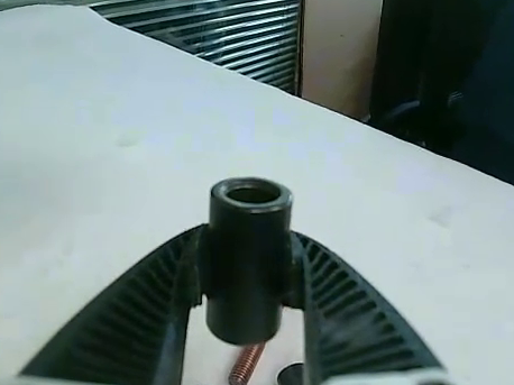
Roughly how long would you say the black sleeve at <248, 256> is? No need to be exact. Say it as you would aloud.

four centimetres

Confirm or deny: the black sleeve at <248, 256> is wider than 1 centimetre. Answer yes or no.

yes

what depth is the black sleeve at <248, 256> at
No need to be exact. Say it as you would aloud.

twelve centimetres

